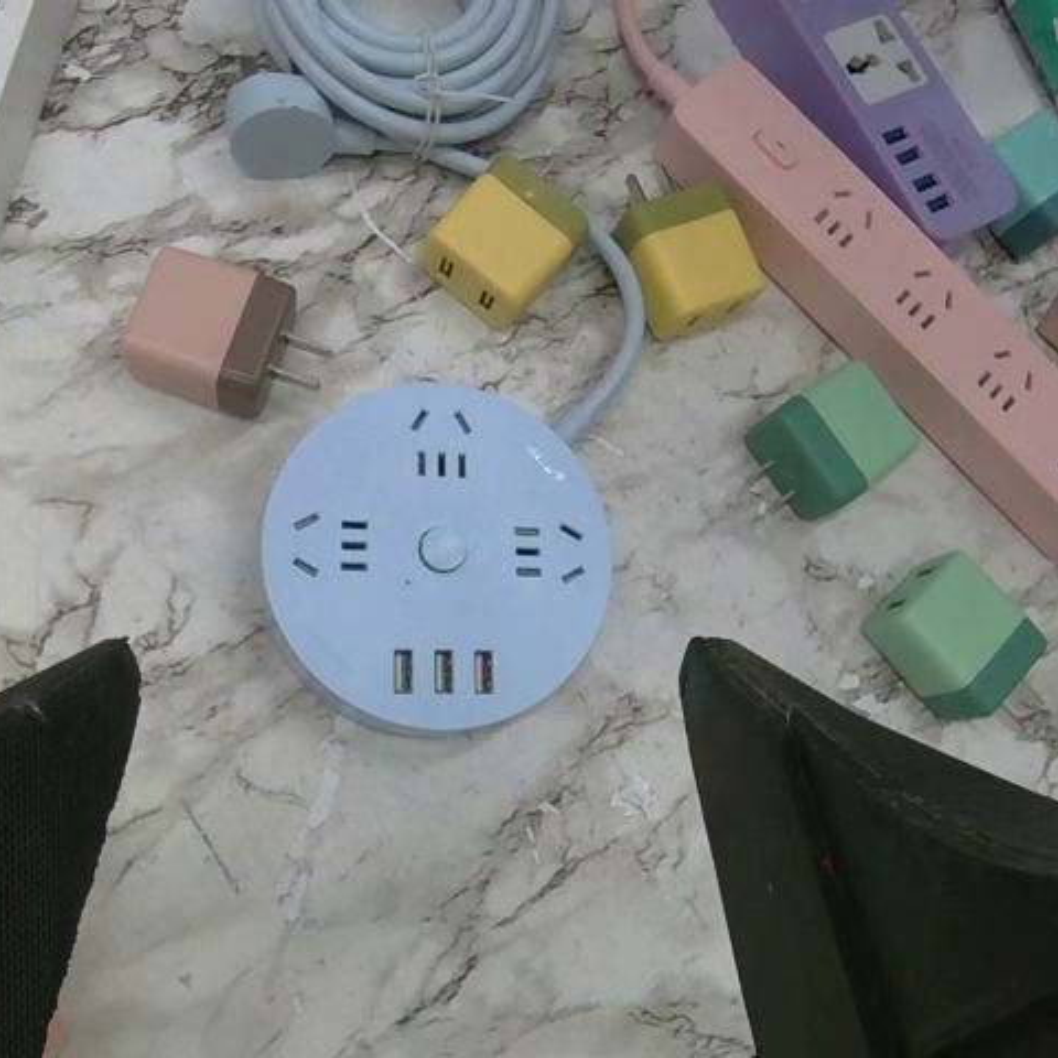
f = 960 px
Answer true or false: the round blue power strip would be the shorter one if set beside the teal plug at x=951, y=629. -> false
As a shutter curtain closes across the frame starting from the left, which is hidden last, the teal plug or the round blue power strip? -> the teal plug
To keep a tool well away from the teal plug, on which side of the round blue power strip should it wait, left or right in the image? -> left
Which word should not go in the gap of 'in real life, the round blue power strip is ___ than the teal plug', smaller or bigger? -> smaller
